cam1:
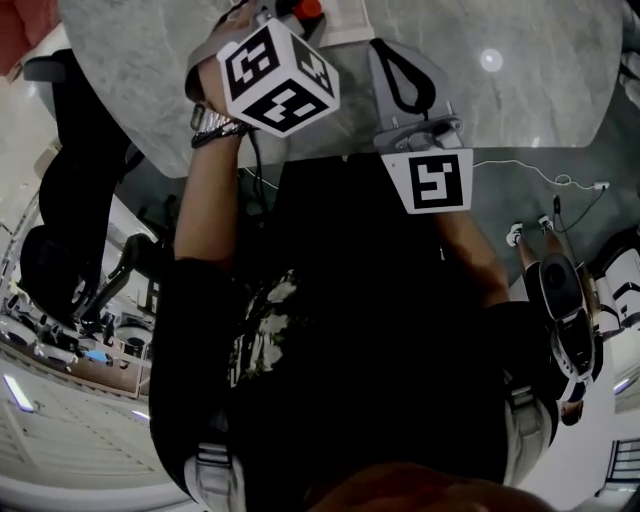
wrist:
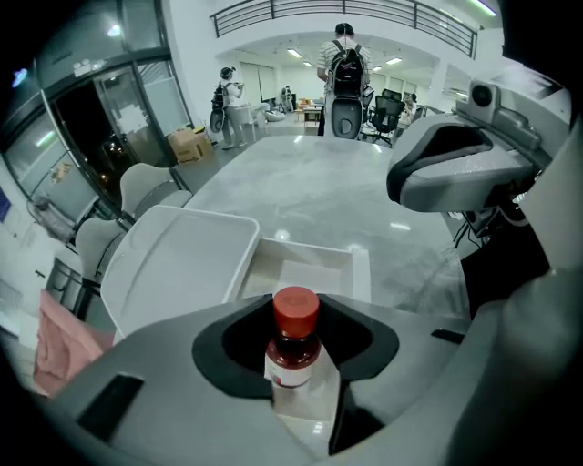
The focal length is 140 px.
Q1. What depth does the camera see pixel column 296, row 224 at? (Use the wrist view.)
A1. 0.269 meters

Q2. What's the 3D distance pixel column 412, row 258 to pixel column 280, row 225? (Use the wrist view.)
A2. 0.257 meters

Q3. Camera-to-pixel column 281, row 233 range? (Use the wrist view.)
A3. 0.257 meters

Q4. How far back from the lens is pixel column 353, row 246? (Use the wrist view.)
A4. 0.226 meters

